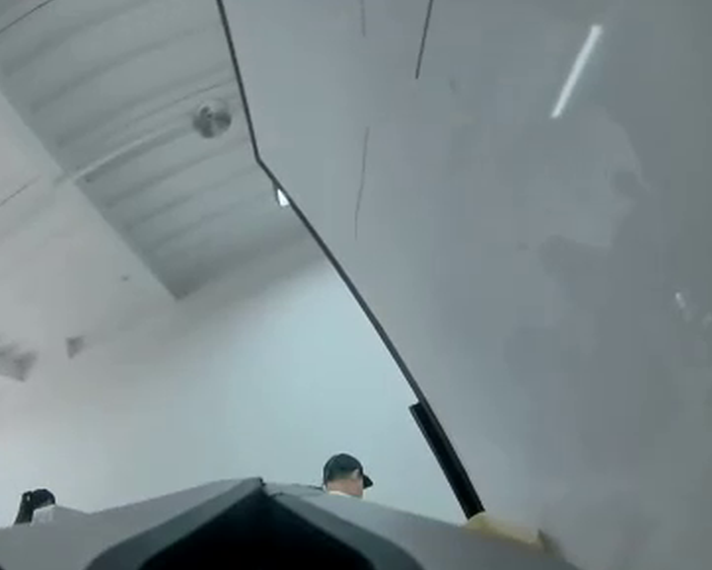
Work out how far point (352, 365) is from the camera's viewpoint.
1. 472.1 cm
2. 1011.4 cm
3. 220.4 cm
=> 3
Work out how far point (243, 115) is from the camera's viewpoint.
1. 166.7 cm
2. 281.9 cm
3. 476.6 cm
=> 1
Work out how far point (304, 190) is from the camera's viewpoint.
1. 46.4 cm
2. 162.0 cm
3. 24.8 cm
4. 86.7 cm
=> 1
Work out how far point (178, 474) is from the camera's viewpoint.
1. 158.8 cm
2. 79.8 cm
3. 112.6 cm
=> 1
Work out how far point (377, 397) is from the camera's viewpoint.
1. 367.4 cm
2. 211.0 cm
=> 2
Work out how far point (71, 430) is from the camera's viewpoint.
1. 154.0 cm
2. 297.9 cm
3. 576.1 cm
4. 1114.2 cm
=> 1
